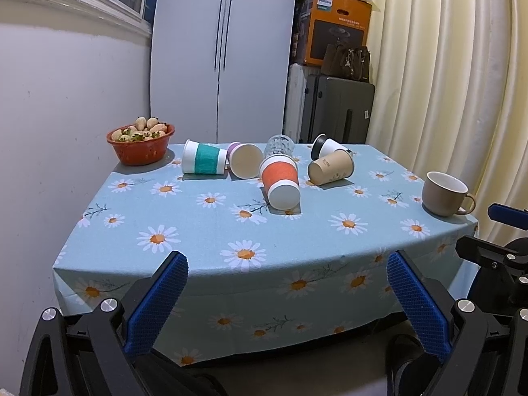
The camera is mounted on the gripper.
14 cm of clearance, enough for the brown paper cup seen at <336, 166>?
yes

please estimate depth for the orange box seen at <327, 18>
134.9 cm

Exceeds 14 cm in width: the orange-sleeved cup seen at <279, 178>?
no

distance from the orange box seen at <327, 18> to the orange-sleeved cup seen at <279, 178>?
143.5 cm

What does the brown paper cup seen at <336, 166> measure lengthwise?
10.5 cm

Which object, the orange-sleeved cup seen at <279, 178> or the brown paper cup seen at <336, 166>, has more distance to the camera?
the brown paper cup

